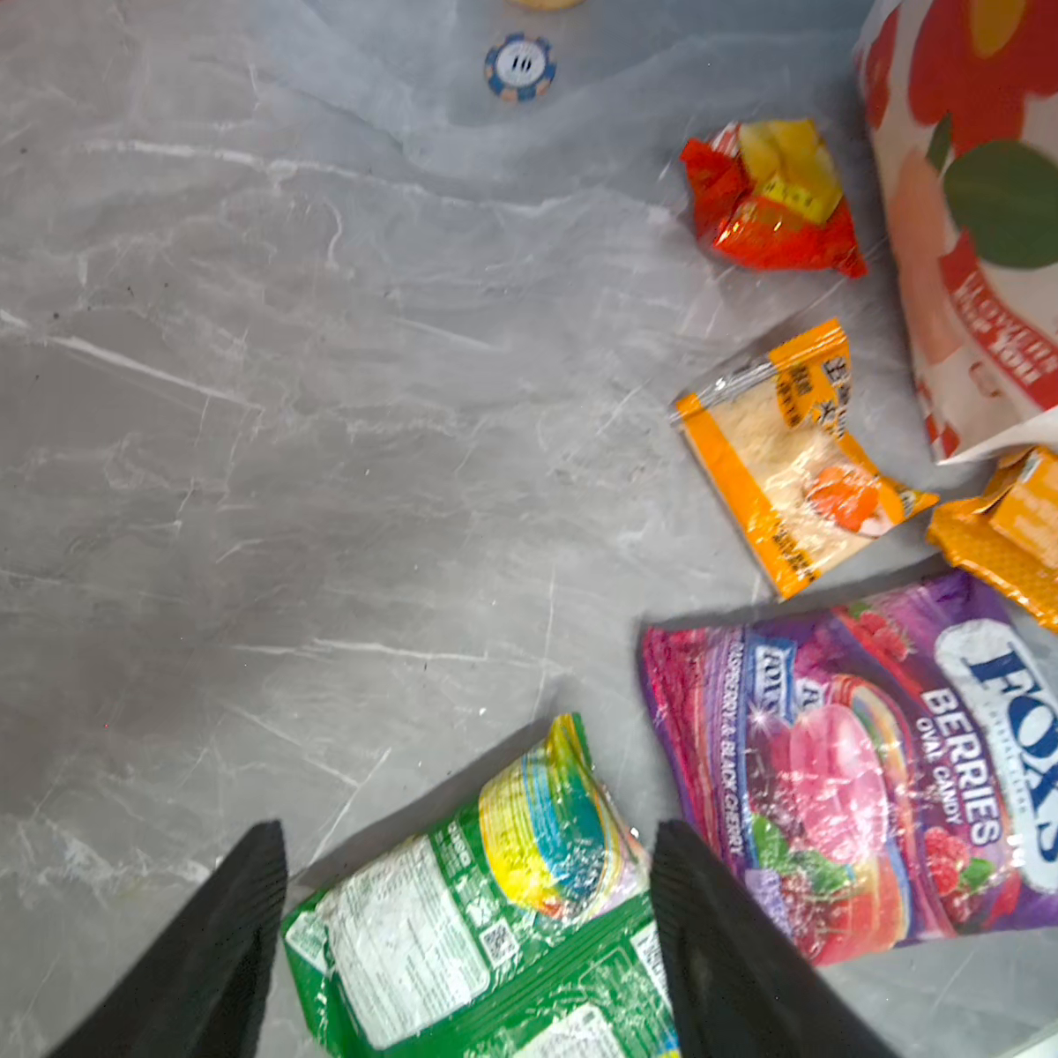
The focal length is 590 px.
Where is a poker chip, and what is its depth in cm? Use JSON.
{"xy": [517, 63], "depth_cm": 33.5}
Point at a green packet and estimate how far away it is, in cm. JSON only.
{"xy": [482, 945], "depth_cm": 23.0}
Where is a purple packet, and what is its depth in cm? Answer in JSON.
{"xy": [864, 733], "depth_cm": 22.4}
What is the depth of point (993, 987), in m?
0.240
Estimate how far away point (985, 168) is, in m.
0.205
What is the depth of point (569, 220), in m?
0.316
